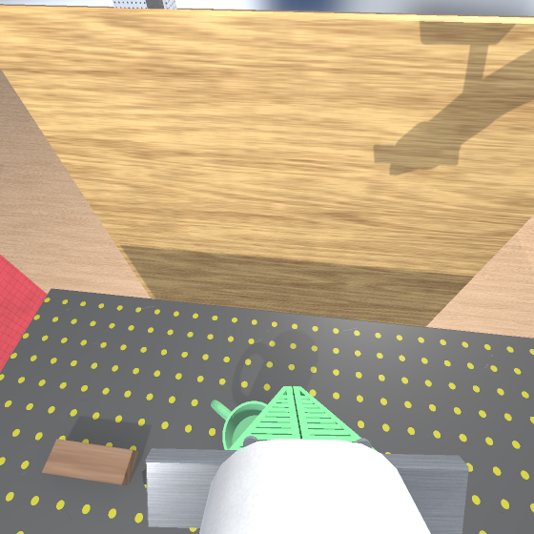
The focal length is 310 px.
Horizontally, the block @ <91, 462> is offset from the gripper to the left.
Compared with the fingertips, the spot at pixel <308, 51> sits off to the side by 0.04 m right.
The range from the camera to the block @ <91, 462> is 0.41 m.
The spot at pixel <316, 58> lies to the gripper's right.
